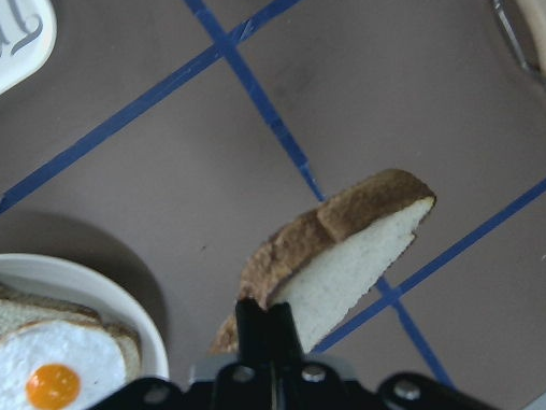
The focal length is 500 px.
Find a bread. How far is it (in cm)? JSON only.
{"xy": [325, 258], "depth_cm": 15.3}
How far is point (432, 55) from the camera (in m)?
0.35
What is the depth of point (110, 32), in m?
0.31
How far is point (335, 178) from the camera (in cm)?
36.2
